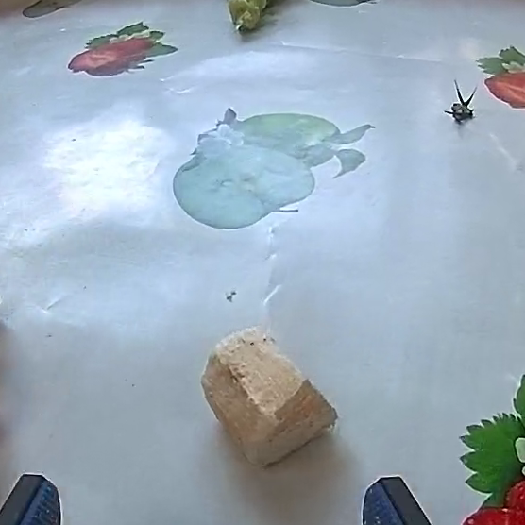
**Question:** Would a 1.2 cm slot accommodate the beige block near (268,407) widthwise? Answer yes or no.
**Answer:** no

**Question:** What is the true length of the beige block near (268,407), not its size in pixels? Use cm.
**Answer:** 3.5

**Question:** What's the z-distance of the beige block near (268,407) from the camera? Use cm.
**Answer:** 14.1

